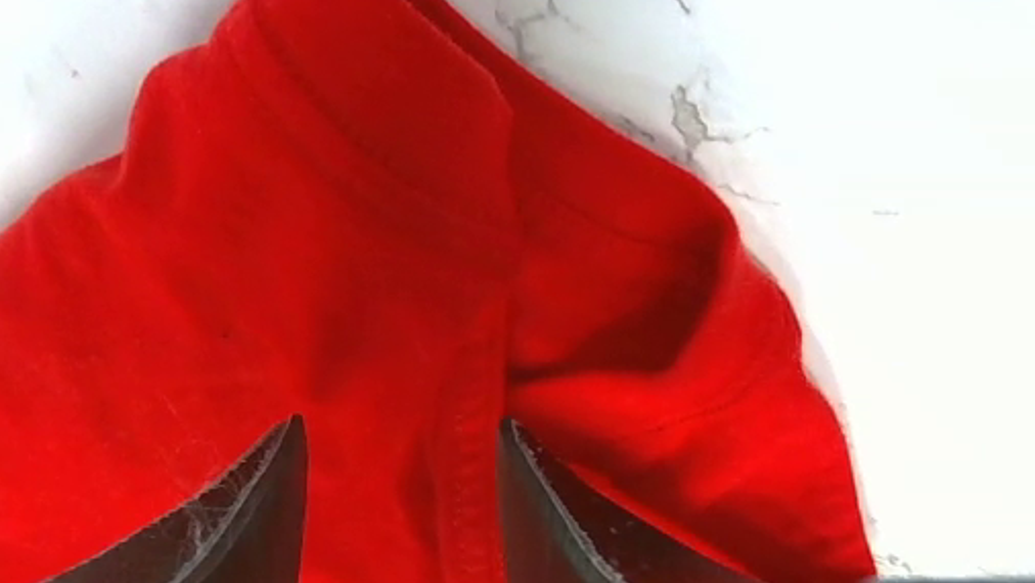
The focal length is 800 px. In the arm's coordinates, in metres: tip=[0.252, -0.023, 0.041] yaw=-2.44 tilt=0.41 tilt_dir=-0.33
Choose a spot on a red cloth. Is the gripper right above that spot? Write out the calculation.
Red cloth: pixel (356, 226)
Going straight down, the gripper lands at: (415, 398)
Gap right in the image ≈ -0.010 m
Gap up in the image ≈ 0.036 m
Image right, in the arm's axes = (cos(yaw), sin(yaw)) = (cos(-2.44), sin(-2.44)) = (-0.764, -0.645)
Image up, in the arm's axes = (-sin(yaw), cos(yaw)) = (0.645, -0.764)
Move = gap right × image right + gap up × image up = -0.010 × (-0.764, -0.645) + 0.036 × (0.645, -0.764) = (0.031, -0.021) m
Goal = tip + move = (0.252, -0.023) + (0.031, -0.021) = (0.283, -0.044) m
Length of the move = √(0.031² + (-0.021)²) = 0.037 m
Lined up (within 0.02 m)? 0.037 ≥ 0.02, so no
